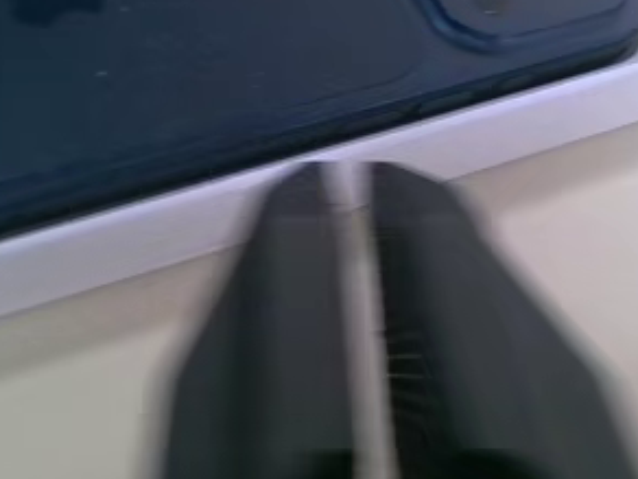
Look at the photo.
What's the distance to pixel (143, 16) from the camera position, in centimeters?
I'd say 14.3 centimeters.

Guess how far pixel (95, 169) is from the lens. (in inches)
It's about 5.0 inches away.

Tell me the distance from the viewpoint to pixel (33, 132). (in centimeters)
Around 12.7 centimeters.

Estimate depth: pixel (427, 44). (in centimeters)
Around 15.0 centimeters.

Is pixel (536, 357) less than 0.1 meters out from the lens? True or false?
true

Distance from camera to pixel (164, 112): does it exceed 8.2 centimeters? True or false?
true

